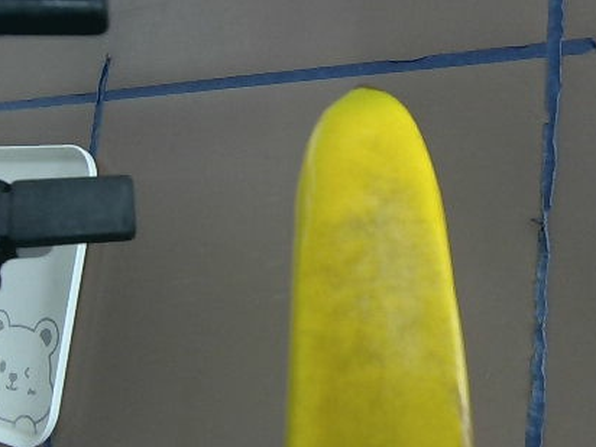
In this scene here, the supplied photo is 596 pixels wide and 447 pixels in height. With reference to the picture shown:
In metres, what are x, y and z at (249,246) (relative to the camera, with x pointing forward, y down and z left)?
(0.507, 0.017, 0.037)

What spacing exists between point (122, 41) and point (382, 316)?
559mm

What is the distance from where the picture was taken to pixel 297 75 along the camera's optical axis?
1.674ft

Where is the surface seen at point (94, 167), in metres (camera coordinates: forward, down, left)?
(0.597, -0.050, 0.179)

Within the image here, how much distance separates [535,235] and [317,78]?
0.656ft

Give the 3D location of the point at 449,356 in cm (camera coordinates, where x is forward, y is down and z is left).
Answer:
(12.0, 2.4, -2.7)

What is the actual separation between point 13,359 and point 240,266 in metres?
0.256

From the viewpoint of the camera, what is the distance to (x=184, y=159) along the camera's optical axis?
21.85 inches

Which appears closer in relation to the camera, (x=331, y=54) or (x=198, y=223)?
(x=331, y=54)

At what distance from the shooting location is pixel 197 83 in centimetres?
56.2

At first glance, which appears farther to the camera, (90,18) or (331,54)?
(331,54)

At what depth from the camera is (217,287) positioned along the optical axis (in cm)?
51.6

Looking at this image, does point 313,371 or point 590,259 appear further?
point 590,259

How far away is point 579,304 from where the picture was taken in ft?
1.255

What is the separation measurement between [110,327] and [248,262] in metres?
0.145

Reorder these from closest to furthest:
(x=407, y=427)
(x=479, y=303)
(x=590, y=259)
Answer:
(x=407, y=427), (x=590, y=259), (x=479, y=303)

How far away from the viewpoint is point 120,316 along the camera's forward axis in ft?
1.842

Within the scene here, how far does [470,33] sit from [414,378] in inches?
14.72

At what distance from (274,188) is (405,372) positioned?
1.288 ft

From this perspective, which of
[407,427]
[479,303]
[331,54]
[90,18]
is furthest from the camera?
[331,54]

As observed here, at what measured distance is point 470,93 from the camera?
437 mm

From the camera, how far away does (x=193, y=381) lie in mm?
513

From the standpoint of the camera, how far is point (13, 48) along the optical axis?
69.9cm
